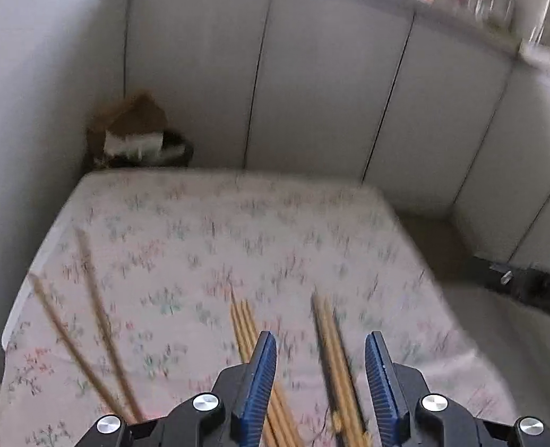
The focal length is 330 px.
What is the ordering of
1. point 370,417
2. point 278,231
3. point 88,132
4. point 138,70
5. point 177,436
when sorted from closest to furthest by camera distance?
point 177,436, point 370,417, point 278,231, point 88,132, point 138,70

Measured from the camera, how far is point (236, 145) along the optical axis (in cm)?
99.2

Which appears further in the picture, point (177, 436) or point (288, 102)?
point (288, 102)

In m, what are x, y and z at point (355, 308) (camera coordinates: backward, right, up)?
(-0.396, 0.101, -0.107)

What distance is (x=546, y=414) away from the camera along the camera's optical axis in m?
0.522

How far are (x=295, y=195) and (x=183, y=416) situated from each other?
51.6 centimetres

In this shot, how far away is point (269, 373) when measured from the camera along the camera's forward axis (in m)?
0.105

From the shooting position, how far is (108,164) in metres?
0.644

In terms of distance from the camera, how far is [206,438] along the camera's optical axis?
6.7 cm

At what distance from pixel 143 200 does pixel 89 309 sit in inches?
8.87

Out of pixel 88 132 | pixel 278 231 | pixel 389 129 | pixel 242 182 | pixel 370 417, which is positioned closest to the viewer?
pixel 370 417

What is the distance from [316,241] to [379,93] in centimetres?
63.3

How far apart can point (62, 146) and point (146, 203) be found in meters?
0.307

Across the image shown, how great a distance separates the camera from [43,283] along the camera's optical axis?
34.7 cm

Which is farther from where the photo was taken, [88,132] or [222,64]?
[222,64]

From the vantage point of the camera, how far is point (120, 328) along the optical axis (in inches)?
12.88

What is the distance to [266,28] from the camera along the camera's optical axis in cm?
78.1

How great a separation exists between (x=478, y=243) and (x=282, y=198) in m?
0.820

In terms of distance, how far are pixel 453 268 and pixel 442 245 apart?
0.395ft

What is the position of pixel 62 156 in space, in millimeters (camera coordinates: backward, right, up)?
(-601, -473, 158)

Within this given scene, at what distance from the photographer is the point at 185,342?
32.8cm

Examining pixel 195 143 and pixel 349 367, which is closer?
pixel 349 367

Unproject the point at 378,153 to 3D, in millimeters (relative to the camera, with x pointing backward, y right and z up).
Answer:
(-1018, 332, 236)
